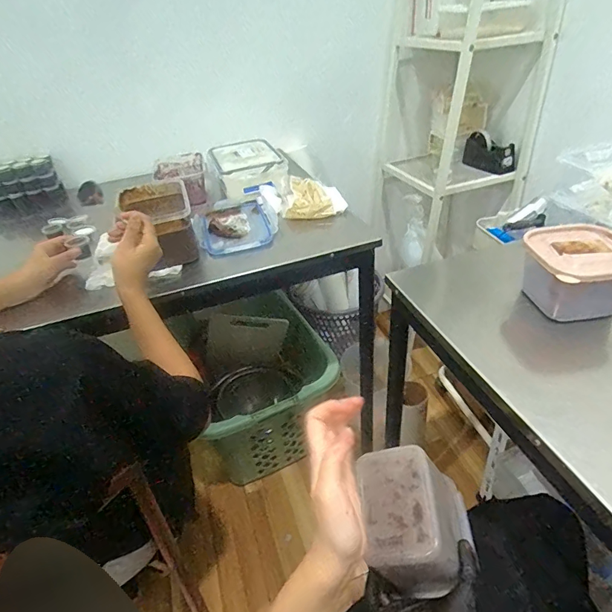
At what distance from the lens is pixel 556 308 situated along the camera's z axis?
563 mm

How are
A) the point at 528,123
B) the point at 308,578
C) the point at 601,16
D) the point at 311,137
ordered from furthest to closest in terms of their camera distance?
the point at 311,137
the point at 528,123
the point at 601,16
the point at 308,578

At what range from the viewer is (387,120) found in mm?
1414

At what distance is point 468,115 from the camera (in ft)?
4.245

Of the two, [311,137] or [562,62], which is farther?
[311,137]

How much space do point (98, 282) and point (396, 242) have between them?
3.804 ft

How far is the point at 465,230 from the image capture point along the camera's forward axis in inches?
61.59

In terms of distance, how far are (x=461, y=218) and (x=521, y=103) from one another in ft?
1.437

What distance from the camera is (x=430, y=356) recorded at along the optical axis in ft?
5.357

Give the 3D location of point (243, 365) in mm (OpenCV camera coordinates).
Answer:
(-204, 194, 1390)

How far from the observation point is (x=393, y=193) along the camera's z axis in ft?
5.054

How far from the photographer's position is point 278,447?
3.850 feet

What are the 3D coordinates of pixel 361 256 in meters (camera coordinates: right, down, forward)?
(0.105, -0.094, 0.806)

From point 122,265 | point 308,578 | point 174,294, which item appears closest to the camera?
point 308,578

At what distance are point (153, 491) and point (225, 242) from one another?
1.484ft

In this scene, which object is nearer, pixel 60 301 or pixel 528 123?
pixel 60 301

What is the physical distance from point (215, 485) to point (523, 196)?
4.016ft

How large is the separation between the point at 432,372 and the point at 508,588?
1080 millimetres

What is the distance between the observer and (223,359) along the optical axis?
1352 millimetres

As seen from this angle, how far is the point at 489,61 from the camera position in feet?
3.891

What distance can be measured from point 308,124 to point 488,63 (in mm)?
527

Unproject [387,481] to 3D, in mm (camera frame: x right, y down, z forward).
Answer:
(86, 185, 450)

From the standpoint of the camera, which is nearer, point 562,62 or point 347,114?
point 562,62
